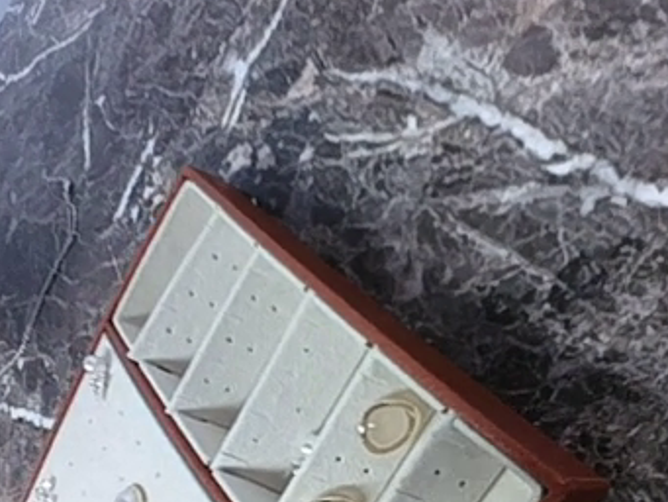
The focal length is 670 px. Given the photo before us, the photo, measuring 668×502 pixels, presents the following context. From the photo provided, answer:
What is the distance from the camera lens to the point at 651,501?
11.4cm

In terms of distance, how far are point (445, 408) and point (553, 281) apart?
4.0 cm

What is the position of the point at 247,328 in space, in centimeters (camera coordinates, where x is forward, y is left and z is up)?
(18.2, 2.4, -2.1)

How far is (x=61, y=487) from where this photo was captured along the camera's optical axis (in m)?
0.210

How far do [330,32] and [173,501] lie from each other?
0.157 m

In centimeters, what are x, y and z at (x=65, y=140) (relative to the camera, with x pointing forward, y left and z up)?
(35.3, 15.1, 6.1)

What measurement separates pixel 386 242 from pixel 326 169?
3.7 cm

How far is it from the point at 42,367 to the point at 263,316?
0.539ft

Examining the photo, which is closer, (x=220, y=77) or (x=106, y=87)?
(x=220, y=77)

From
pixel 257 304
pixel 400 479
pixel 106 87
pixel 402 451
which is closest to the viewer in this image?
pixel 400 479

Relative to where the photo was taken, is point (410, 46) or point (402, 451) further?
point (410, 46)

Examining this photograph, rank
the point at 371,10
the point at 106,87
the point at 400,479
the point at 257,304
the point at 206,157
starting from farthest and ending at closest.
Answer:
1. the point at 106,87
2. the point at 206,157
3. the point at 371,10
4. the point at 257,304
5. the point at 400,479

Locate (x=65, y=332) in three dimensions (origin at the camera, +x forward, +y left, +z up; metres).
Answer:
(0.285, 0.121, -0.036)

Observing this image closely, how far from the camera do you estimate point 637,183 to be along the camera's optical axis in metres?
0.136

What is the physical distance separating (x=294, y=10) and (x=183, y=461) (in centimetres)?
16.4

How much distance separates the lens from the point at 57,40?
430 millimetres

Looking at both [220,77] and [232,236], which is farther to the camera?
[220,77]

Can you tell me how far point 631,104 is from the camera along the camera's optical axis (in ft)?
0.466

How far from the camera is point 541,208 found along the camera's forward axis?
150 millimetres

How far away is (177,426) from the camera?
0.177 meters

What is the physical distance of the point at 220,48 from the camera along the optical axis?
0.270 metres

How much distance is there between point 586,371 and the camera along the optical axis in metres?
0.131
